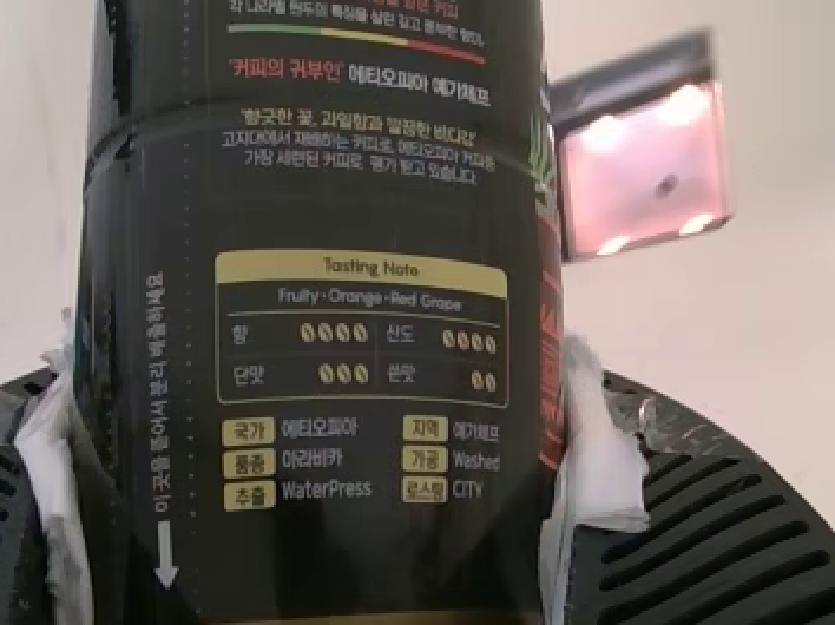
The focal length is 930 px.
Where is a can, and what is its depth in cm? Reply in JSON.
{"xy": [321, 420], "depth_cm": 9.2}
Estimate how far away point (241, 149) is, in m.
0.096
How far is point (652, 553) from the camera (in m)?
0.087
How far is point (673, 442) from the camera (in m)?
0.100
